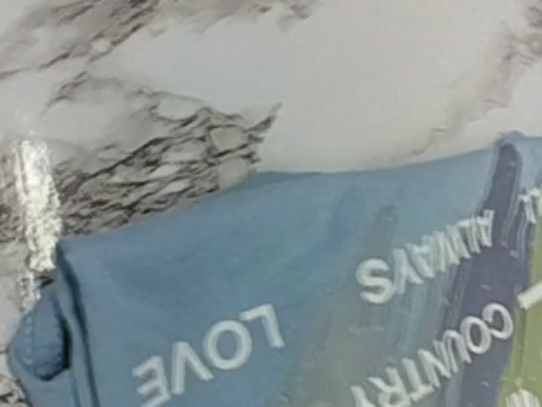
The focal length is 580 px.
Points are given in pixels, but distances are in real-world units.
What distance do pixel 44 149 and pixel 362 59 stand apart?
120mm

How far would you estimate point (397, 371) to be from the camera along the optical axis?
15.9cm

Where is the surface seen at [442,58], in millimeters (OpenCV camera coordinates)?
(71, -62, 234)

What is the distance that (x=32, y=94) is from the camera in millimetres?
155

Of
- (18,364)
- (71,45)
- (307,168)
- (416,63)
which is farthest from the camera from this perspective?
(416,63)

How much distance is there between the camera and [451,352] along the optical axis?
17.1cm

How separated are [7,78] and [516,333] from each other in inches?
7.17

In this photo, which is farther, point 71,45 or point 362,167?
point 362,167

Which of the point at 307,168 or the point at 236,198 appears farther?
the point at 307,168

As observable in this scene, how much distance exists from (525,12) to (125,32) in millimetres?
210

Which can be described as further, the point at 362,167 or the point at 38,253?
the point at 362,167

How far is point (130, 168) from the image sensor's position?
164 mm

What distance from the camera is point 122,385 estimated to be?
0.130m

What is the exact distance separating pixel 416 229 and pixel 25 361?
12.0 centimetres

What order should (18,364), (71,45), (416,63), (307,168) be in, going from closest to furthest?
(18,364) → (71,45) → (307,168) → (416,63)

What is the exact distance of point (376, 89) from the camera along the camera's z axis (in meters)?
0.213

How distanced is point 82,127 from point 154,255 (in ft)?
0.150

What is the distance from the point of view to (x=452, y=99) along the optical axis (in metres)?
0.231

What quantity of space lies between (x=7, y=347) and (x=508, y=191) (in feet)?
0.573

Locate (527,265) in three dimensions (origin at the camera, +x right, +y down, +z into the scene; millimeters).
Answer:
(94, 23, 199)

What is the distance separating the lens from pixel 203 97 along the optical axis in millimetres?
179

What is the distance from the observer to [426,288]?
0.172m

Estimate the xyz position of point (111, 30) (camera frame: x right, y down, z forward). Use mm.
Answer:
(-50, -53, 170)
